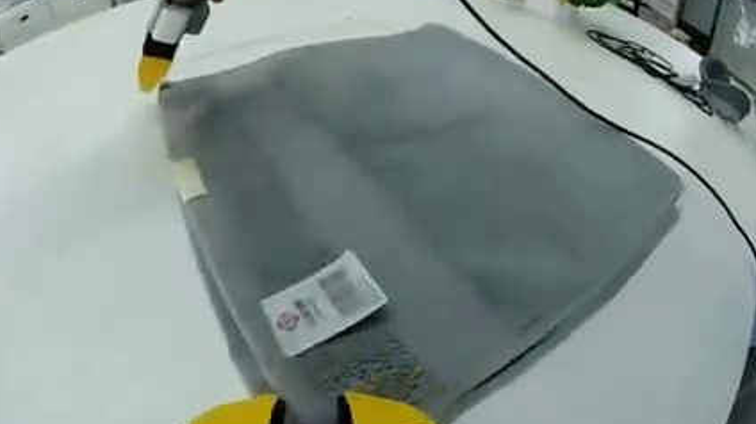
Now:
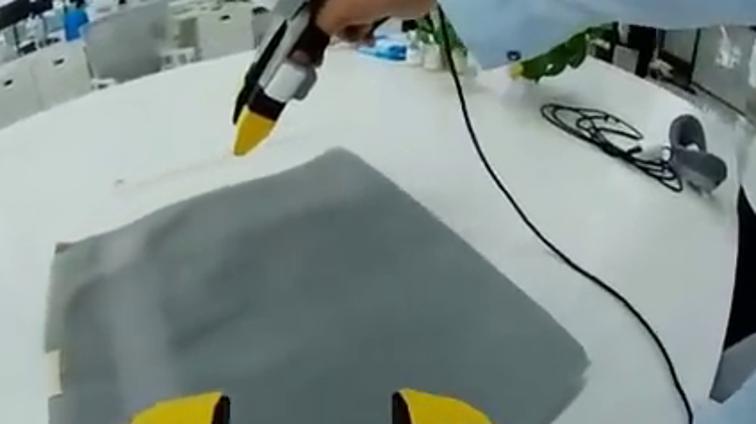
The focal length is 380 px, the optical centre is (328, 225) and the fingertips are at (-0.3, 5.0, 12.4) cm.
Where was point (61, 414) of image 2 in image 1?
[210, 214]
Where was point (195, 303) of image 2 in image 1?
[344, 118]
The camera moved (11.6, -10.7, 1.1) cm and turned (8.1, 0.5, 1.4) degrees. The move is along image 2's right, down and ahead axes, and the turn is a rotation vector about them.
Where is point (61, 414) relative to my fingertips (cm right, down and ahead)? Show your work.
Match in image 1: (210, 214)
Lens distortion: too large to triangulate
Estimated depth ~ 19.2 cm
Right of the camera ~ -18.7 cm
Down from the camera ~ 13.2 cm
From the fingertips = (right, down, depth) - fingertips = (-18.7, 13.2, 19.2) - (-0.3, 5.0, 12.4) = (-18.4, 8.2, 6.8) cm
Between the fingers? no
